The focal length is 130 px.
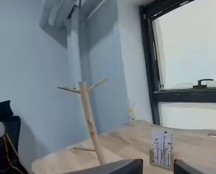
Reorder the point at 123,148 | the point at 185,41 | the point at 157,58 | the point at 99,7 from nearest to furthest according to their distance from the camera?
1. the point at 123,148
2. the point at 185,41
3. the point at 157,58
4. the point at 99,7

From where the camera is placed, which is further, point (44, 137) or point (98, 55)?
point (44, 137)

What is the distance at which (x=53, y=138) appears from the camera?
177.1 cm

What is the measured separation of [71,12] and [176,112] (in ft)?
5.379

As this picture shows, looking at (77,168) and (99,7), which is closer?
(77,168)

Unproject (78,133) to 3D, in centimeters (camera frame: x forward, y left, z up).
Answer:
(193.6, 47.4, -68.8)

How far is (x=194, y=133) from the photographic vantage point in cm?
52.0

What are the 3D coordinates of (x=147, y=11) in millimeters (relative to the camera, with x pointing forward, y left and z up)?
(1103, -322, 737)

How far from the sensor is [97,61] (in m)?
1.496

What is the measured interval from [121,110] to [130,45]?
0.592 metres

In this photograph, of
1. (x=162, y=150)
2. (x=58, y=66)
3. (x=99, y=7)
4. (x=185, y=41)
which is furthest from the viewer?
(x=58, y=66)

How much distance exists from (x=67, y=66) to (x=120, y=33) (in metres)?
1.157

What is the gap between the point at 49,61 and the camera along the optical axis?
1839mm

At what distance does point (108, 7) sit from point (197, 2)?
2.673 feet

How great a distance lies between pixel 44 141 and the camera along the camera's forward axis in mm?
1712

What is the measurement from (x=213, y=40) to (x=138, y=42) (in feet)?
2.119

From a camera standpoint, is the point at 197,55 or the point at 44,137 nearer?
the point at 197,55

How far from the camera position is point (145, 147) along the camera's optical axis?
54.3 cm

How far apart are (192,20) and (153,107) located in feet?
2.748

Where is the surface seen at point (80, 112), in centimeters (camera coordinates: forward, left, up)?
(154.3, 32.4, -28.7)

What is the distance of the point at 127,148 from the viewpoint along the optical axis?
58.8 cm

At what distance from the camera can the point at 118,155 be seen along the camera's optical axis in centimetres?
54.9

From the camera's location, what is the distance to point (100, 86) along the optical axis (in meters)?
1.487
